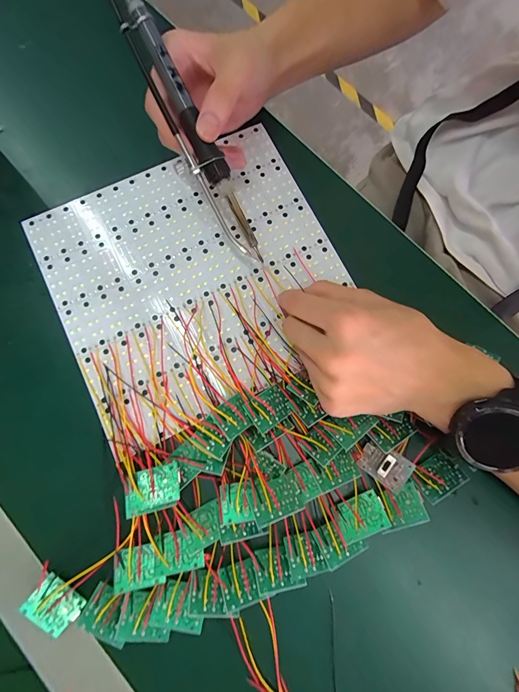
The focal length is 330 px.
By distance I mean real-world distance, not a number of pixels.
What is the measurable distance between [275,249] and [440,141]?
0.932 ft

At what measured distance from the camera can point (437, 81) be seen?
131.5 cm

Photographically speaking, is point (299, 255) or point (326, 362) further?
point (299, 255)

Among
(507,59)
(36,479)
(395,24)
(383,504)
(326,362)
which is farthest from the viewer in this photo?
(507,59)

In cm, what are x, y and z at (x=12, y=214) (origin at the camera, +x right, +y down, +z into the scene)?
(-22.5, -11.9, 30.0)

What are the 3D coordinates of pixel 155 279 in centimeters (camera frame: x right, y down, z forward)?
(-9.0, -5.8, 28.7)

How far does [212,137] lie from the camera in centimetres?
24.2

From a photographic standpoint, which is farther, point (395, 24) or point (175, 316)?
point (395, 24)

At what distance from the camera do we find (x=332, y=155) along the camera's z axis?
115.0cm

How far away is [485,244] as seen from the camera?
398 mm

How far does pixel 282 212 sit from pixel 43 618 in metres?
0.358

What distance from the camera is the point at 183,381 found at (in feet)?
0.884

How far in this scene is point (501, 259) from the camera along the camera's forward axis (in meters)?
0.388

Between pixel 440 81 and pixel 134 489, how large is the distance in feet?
5.846

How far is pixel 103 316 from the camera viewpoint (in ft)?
0.917

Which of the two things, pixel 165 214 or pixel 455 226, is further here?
pixel 455 226

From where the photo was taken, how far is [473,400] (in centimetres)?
20.9

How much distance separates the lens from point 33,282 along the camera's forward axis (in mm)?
288

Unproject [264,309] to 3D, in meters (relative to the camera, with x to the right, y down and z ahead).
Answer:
(0.004, -0.031, 0.283)

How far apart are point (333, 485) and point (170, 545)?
0.409ft

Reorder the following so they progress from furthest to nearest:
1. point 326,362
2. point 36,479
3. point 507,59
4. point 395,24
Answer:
point 507,59 > point 395,24 > point 36,479 > point 326,362

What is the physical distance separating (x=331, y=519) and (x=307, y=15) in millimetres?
421
